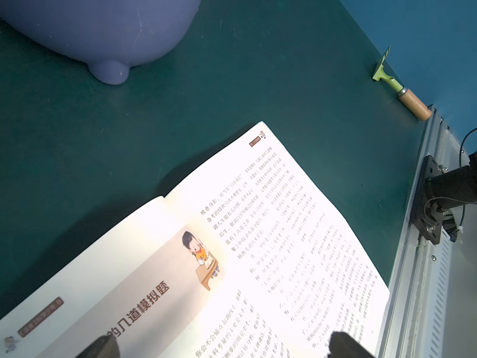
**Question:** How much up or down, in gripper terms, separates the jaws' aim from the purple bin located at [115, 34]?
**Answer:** 4.7 inches up

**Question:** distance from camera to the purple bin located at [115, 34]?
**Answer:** ~6.4 inches

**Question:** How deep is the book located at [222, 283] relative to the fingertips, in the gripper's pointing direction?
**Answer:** ~2.8 inches

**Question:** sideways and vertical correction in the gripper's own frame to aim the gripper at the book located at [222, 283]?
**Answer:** 0.1 inches left, then 1.9 inches down

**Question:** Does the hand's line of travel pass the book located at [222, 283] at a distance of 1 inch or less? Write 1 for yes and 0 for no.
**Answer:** 0

